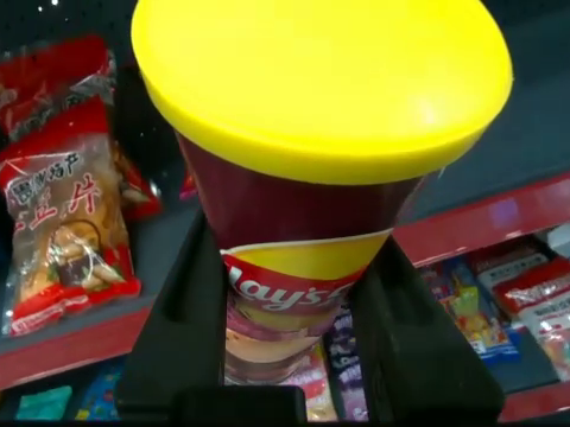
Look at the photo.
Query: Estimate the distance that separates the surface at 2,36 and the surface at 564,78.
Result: 67.1 cm
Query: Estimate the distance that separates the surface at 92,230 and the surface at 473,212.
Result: 36.8 cm
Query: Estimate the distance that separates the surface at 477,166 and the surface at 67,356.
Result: 44.8 cm
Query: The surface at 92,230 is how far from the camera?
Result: 40.1 cm
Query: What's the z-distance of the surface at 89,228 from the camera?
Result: 40.2 cm
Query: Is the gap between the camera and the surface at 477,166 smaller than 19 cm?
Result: No
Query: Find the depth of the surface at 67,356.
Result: 38.8 cm
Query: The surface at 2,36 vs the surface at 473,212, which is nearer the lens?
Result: The surface at 473,212
